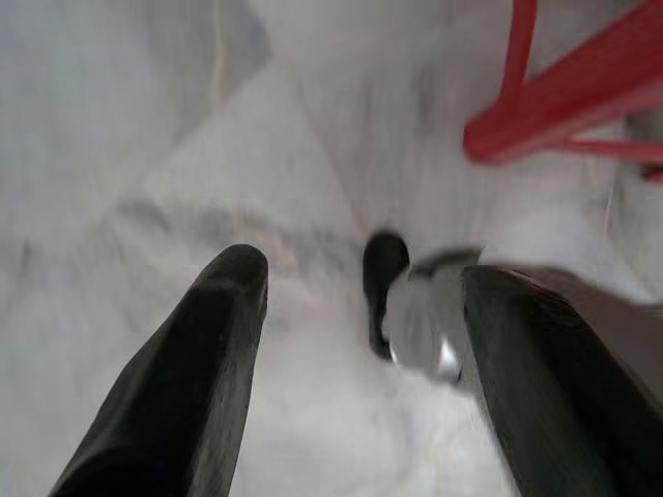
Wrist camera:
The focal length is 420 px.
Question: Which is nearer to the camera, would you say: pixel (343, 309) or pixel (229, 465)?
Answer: pixel (229, 465)

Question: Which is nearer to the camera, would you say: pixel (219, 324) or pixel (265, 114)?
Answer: pixel (219, 324)

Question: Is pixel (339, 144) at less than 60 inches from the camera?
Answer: Yes

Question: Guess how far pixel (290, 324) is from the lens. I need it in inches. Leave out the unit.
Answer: 25.9

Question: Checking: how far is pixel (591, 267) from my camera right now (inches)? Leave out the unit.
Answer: 26.4

